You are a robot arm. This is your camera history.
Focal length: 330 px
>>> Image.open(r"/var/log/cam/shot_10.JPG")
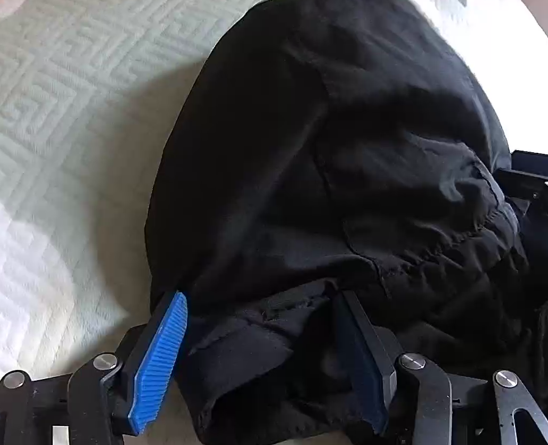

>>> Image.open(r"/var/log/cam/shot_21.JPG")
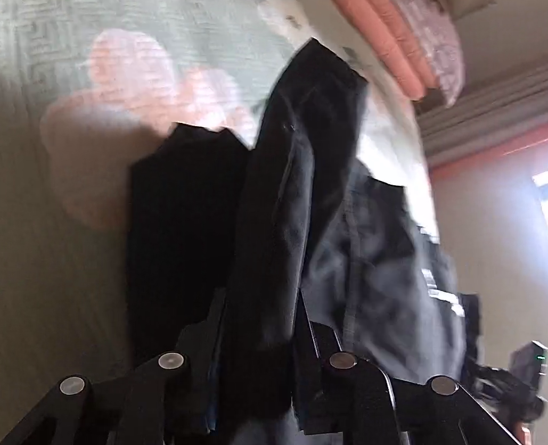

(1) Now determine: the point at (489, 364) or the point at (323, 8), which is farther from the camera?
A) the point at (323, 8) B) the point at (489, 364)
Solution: B) the point at (489, 364)
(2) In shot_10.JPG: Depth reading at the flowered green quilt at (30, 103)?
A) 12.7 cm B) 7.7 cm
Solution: A) 12.7 cm
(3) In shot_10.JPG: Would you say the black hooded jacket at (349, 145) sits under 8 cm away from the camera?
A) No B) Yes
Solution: A) No
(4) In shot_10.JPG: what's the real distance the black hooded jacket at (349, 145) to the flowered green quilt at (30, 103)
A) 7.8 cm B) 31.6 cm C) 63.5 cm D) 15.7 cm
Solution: D) 15.7 cm
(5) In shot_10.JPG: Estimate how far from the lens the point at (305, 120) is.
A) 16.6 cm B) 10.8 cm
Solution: B) 10.8 cm
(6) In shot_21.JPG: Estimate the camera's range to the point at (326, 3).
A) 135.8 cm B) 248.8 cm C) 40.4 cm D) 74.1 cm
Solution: D) 74.1 cm
